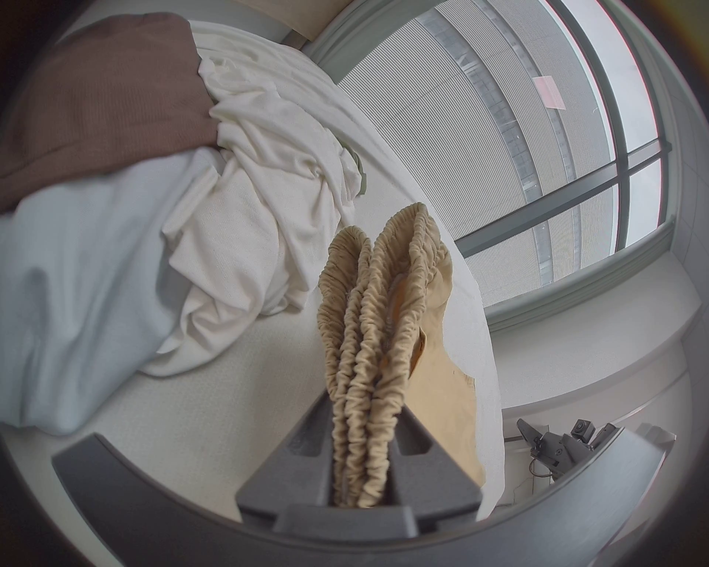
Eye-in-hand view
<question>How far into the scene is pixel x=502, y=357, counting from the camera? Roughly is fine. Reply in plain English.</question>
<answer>The distance from the camera to pixel x=502, y=357 comes out to 1.50 m.</answer>
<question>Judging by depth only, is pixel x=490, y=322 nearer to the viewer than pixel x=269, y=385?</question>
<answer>no</answer>
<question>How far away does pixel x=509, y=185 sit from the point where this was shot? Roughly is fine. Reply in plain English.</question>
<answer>Relative to the camera, pixel x=509, y=185 sits at a depth of 0.94 m.</answer>
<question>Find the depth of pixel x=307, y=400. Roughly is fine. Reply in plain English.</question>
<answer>Pixel x=307, y=400 has a depth from the camera of 0.12 m.</answer>
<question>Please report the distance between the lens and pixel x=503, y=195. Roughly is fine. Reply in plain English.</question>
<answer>From the lens, pixel x=503, y=195 is about 1.00 m away.</answer>
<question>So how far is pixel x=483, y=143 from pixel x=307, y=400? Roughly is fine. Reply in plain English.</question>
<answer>Between pixel x=483, y=143 and pixel x=307, y=400, the distance is 1.37 m.</answer>
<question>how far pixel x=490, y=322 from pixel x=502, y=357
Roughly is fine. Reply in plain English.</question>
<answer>Going straight from pixel x=490, y=322 to pixel x=502, y=357 covers 0.37 m.</answer>
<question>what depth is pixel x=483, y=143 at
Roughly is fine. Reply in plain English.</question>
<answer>The scene depth at pixel x=483, y=143 is 0.81 m.</answer>
